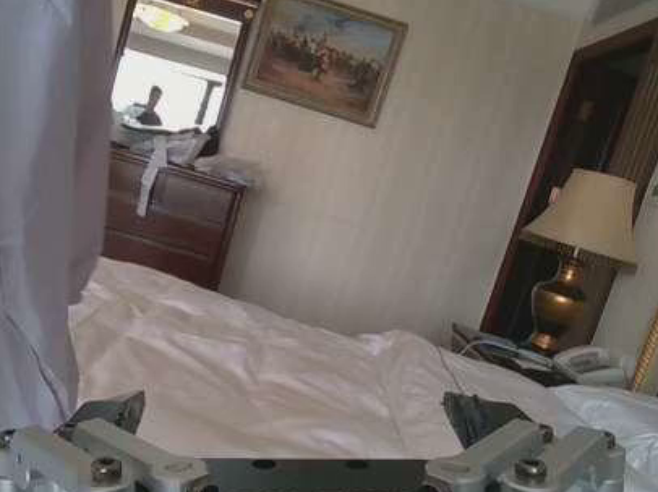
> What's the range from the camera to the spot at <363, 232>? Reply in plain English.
The estimated depth of the spot at <363, 232> from the camera is 3.83 meters.
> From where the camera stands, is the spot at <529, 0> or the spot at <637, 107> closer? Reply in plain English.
Weighing the spot at <529, 0> against the spot at <637, 107> for camera distance, the nearer is the spot at <637, 107>.
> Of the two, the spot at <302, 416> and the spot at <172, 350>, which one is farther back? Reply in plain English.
Of the pair the spot at <302, 416> and the spot at <172, 350>, the one farther out is the spot at <172, 350>.
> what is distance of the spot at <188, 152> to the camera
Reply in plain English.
From the viewpoint of this photo, the spot at <188, 152> is 3.27 meters away.
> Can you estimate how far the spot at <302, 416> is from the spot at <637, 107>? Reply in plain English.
A straight line from the spot at <637, 107> to the spot at <302, 416> would be 2.45 meters long.
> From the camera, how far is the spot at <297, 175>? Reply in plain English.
From the lens, the spot at <297, 175> is about 3.76 meters away.
